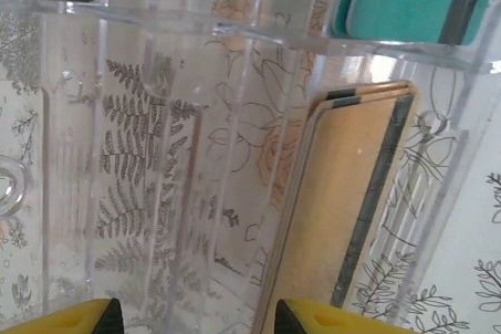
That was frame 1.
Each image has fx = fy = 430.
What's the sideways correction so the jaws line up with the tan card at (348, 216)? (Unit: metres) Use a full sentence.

The TCP must translate sideways to align with the tan card at (348, 216), by 0.039 meters to the right.

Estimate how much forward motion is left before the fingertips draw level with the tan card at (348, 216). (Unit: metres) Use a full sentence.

In the pointing direction, the distance still to close between the jaws and the tan card at (348, 216) is 0.026 meters.

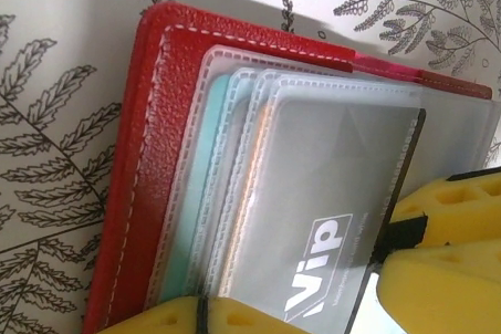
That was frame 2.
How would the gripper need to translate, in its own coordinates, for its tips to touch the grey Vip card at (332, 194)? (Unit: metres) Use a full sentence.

The move that takes the tool tip to the grey Vip card at (332, 194), in its own frame, is 0.031 meters to the right, 0.021 meters up and 0.017 meters forward.

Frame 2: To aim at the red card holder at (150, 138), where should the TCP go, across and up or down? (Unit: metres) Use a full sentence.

Before approaching the red card holder at (150, 138), the arm must first move 0.008 meters to the left and 0.044 meters up.

